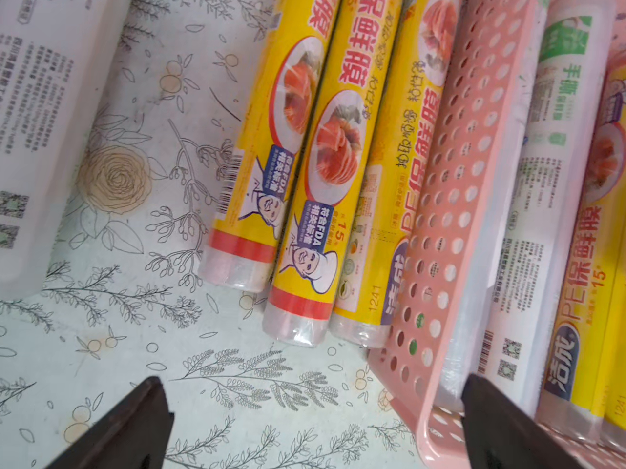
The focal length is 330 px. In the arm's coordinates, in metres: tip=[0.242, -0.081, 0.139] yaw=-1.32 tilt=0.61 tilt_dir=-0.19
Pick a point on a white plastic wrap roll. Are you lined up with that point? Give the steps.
White plastic wrap roll: at (10, 158)
Where the gripper would land if lowered vertically: (273, 310)
Offset right in the image ≈ -0.118 m
Offset up in the image ≈ 0.072 m
Image right, in the arm's axes = (cos(yaw), sin(yaw)) = (cos(-1.32), sin(-1.32)) = (0.248, -0.969)
Image up, in the arm's axes = (-sin(yaw), cos(yaw)) = (0.969, 0.248)
Move = offset right * image right + offset up * image up = -0.118 * (0.248, -0.969) + 0.072 * (0.969, 0.248) = (0.041, 0.132) m
New position = tip + move = (0.242, -0.081) + (0.041, 0.132) = (0.283, 0.051) m
Distance to move = sqrt(0.041^2 + 0.132^2) = 0.138 m
Lined up (within 0.02 m)? 0.138 >= 0.02, so no
